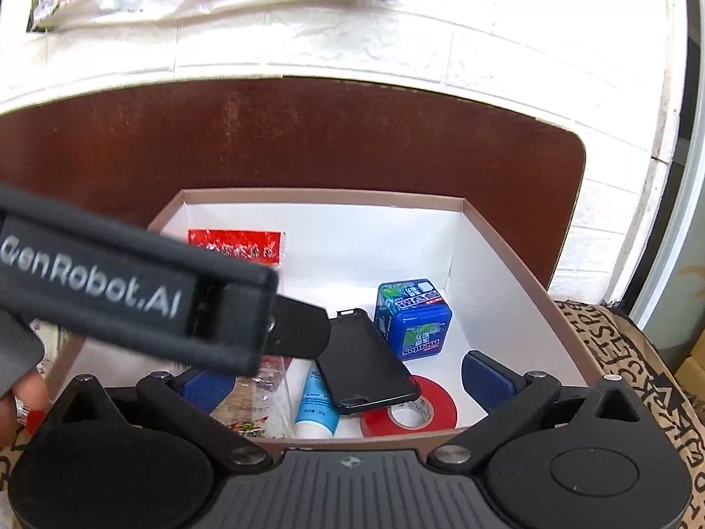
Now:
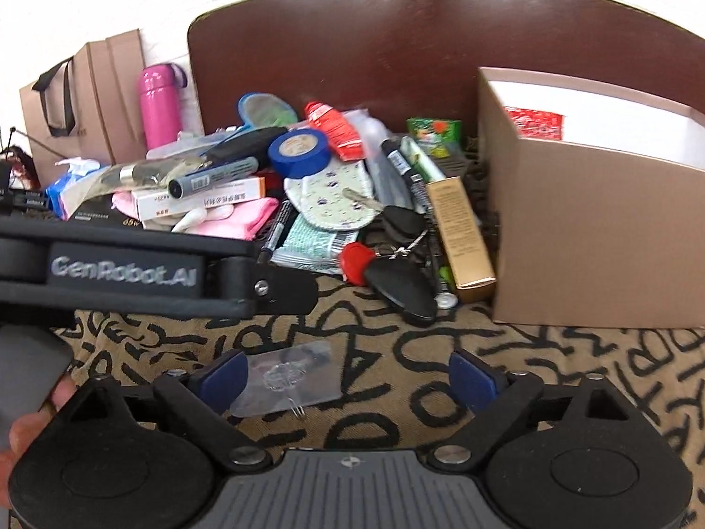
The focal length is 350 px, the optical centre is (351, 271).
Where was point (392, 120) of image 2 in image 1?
hidden
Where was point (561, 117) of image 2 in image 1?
[276, 236]
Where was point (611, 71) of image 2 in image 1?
[346, 171]
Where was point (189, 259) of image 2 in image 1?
on the gripper
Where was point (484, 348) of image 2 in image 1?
hidden
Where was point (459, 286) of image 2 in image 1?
hidden
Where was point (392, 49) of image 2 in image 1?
[112, 171]
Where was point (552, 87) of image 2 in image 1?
[263, 204]
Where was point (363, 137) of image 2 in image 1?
hidden
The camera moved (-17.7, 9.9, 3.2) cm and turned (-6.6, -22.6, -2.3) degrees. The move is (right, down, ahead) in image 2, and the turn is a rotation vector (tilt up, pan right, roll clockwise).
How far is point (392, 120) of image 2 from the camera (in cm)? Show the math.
In image 1: hidden, so can't triangulate
Estimated depth ~ 40.6 cm
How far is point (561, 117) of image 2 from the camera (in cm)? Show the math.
In image 1: (276, 236)
Lens distortion: too large to triangulate
Estimated depth ~ 32.4 cm
